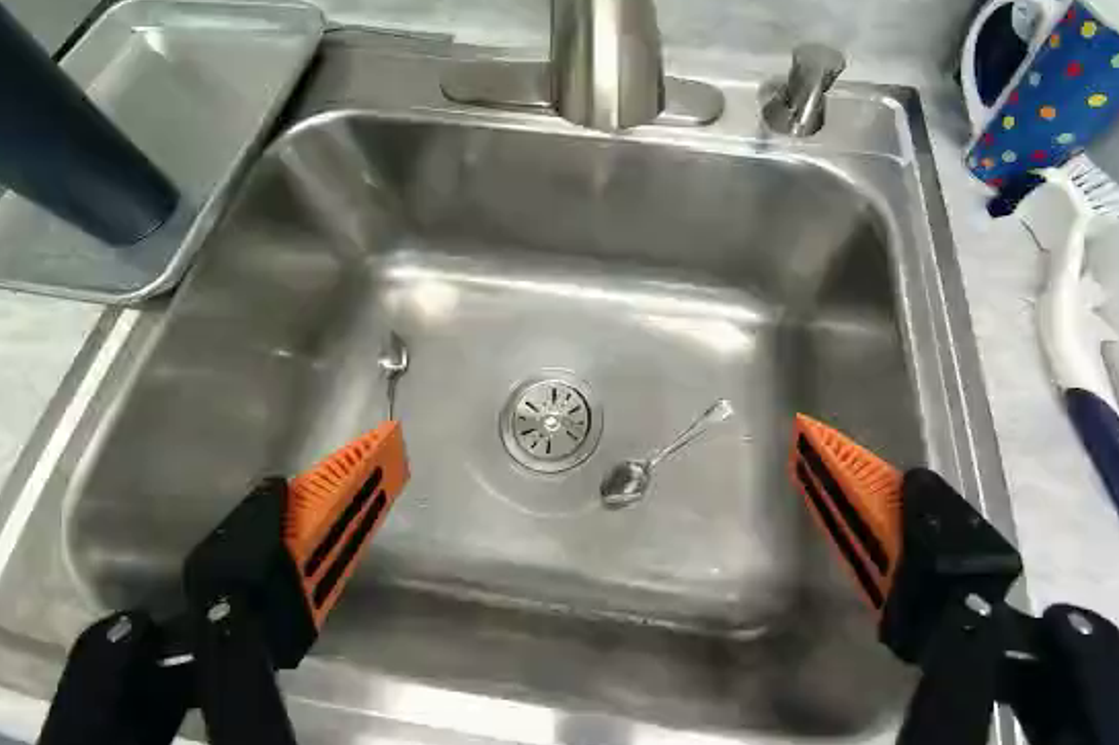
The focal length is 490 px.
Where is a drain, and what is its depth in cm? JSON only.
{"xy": [551, 421], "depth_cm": 52.5}
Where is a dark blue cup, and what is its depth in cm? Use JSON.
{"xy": [42, 118], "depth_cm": 26.1}
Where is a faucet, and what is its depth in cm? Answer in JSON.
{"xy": [606, 21], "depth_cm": 19.3}
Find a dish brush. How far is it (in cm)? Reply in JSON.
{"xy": [1095, 349], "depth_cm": 31.5}
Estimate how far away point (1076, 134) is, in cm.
33.2
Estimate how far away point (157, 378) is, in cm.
32.8
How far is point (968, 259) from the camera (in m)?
0.377
